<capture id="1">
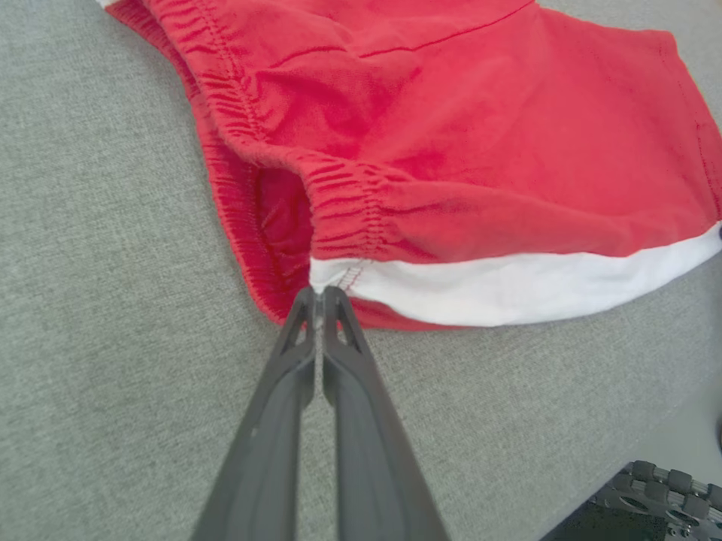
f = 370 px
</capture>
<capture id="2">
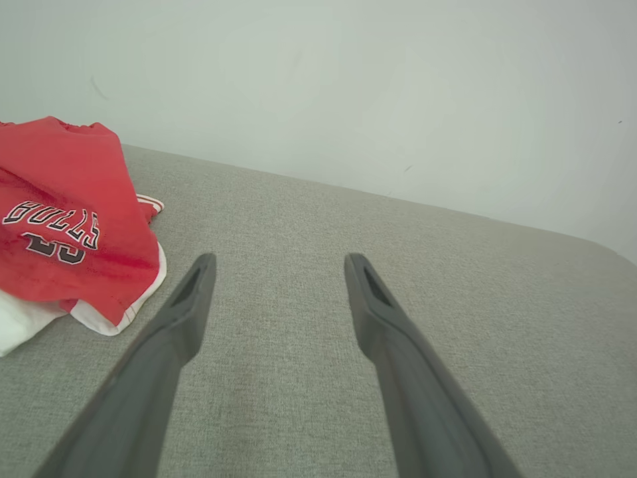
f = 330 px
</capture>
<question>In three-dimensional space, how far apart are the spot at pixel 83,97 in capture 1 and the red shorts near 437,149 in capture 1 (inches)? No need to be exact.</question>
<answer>6</answer>
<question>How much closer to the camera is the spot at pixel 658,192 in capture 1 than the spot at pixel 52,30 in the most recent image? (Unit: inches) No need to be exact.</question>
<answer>8</answer>
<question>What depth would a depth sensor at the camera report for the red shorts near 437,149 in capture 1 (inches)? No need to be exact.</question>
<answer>6</answer>
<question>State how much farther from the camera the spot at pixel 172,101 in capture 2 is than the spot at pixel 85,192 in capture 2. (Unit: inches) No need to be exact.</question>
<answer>13</answer>
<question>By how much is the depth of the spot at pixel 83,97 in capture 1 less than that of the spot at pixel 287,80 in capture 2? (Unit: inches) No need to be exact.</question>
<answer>15</answer>
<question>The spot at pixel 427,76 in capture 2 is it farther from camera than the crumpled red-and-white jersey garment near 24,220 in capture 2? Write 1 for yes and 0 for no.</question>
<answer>1</answer>
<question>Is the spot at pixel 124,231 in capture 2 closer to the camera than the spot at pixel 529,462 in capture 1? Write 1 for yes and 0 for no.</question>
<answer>0</answer>
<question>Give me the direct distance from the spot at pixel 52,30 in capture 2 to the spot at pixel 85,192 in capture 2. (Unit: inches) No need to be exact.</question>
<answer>17</answer>
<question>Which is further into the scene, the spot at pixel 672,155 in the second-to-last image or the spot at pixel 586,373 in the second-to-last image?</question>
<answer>spot at pixel 672,155 in the second-to-last image</answer>
